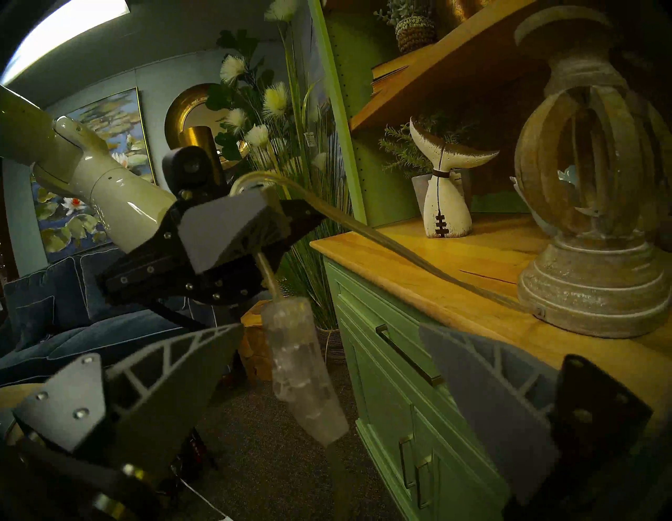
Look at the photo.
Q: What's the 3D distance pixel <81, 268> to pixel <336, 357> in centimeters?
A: 192.6 cm
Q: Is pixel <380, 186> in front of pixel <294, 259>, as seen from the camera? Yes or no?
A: yes
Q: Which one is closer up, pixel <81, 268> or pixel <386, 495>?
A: pixel <386, 495>
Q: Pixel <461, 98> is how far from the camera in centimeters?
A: 52.8 cm
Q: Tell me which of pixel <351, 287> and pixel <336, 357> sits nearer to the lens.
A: pixel <351, 287>
